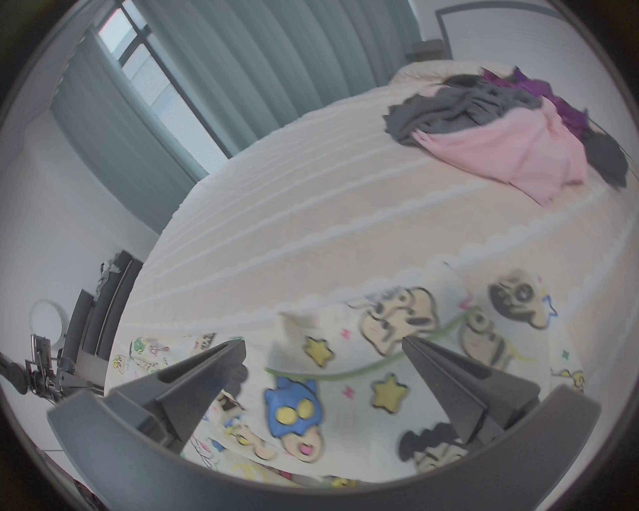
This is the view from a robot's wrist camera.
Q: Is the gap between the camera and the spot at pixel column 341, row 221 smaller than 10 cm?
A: no
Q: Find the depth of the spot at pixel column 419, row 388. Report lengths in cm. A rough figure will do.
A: Depth: 8 cm.
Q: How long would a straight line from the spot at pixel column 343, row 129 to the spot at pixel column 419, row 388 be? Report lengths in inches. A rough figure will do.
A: I'd say 21 in.
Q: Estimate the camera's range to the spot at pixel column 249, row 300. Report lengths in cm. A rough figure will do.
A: Somewhere near 18 cm.
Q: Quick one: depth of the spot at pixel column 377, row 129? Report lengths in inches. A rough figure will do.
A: Depth: 12 in.
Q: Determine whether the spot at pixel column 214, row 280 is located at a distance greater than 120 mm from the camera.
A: yes
